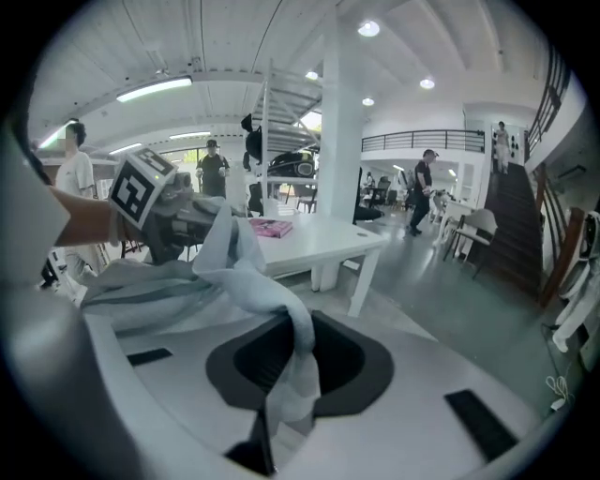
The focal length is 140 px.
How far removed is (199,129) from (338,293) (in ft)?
16.745

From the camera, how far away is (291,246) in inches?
20.72

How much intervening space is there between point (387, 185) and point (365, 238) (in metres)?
3.723

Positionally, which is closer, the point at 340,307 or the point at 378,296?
the point at 378,296

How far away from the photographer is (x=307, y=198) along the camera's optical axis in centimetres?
213.0

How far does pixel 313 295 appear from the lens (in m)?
1.311

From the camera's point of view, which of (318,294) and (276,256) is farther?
(318,294)

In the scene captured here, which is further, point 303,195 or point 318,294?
point 303,195

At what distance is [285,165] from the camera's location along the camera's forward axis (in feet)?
3.639

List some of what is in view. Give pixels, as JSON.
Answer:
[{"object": "garment", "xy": [302, 334]}]

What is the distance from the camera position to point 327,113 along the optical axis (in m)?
0.836

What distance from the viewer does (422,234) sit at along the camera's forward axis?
7.976ft

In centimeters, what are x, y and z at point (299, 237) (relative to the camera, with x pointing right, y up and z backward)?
(-1.5, 1.4, -61.2)

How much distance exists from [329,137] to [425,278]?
1.567m

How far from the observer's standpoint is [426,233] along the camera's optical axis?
2491 mm

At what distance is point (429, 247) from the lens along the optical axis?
1.821 metres

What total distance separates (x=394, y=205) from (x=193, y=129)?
7.292 metres

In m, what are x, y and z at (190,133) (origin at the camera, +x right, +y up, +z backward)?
(-3.010, 2.879, -2.622)
